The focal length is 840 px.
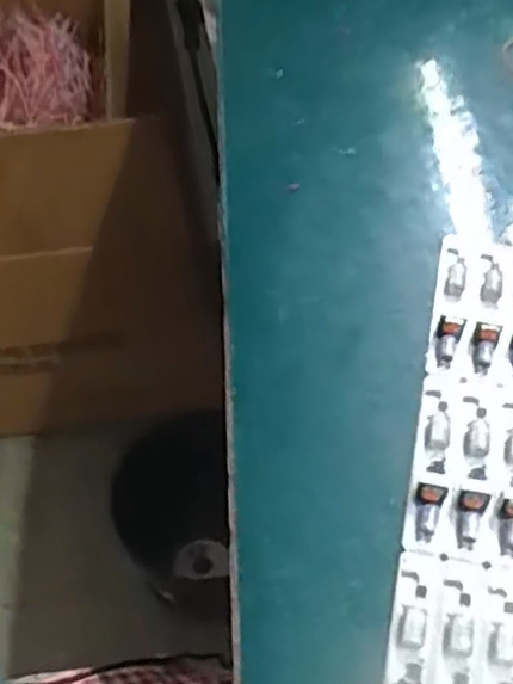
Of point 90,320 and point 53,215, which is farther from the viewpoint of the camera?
point 90,320

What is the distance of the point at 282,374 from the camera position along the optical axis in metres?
0.337

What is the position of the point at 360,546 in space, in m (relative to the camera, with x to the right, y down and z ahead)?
(0.038, 0.073, 0.297)

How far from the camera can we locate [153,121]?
28.89 inches

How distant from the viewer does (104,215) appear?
0.829 m

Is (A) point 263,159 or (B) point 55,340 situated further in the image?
(B) point 55,340

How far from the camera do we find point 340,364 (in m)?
0.337

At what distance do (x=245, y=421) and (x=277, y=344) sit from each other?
3.6 cm

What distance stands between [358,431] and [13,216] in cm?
58.0

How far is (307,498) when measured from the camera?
309mm

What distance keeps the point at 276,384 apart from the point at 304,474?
0.040 meters

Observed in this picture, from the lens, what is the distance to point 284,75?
0.442m

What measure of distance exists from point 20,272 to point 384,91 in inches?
22.04

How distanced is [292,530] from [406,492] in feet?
0.144

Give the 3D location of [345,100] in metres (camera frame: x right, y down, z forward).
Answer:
(0.045, -0.121, 0.424)

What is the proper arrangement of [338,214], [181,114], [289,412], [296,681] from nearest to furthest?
[296,681] < [289,412] < [338,214] < [181,114]

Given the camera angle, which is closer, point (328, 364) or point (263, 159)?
point (328, 364)

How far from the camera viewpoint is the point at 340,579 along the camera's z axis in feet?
0.953

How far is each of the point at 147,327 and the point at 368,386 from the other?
701 millimetres

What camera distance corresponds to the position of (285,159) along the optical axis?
0.404 meters

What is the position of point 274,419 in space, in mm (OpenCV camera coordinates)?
(7, 31, 327)

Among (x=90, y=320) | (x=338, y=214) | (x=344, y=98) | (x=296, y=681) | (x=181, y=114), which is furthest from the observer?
(x=90, y=320)

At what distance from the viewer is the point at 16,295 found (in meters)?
0.921
